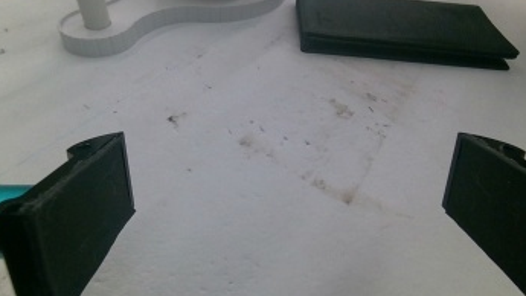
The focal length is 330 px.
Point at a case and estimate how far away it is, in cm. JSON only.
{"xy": [400, 29], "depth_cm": 28.8}
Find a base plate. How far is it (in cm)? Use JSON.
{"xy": [163, 16], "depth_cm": 29.2}
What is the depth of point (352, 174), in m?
0.19
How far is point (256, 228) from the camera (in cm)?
16.5
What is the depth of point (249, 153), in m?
0.20
